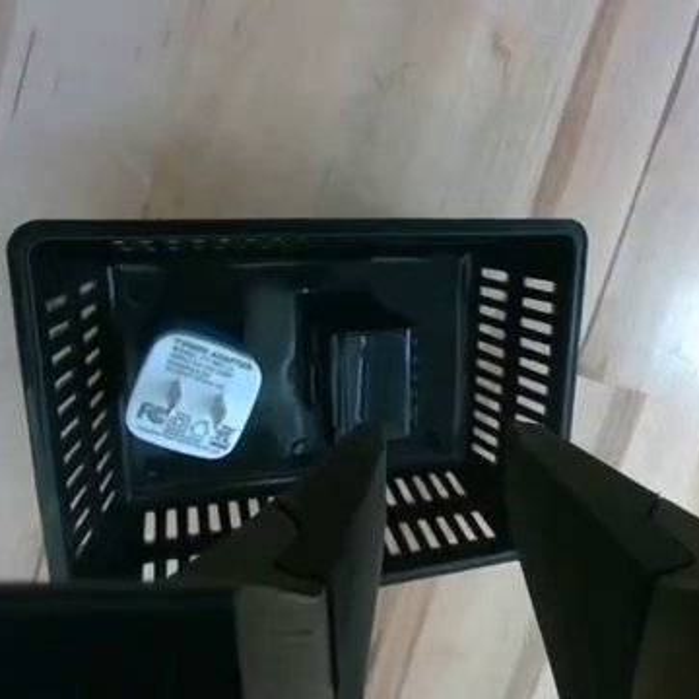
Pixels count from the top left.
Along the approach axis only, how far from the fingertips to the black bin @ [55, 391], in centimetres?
5.2 centimetres.
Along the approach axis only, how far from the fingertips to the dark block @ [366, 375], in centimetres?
10.1 centimetres.
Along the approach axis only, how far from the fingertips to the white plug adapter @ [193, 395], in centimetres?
6.8 centimetres.
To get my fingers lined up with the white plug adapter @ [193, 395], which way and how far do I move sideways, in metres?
0.070 metres to the left.
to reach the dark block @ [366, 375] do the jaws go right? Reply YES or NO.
NO.
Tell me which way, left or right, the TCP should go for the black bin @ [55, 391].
Left.
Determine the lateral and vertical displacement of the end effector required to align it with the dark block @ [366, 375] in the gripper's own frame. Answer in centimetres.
2.3 centimetres to the left and 2.7 centimetres down.
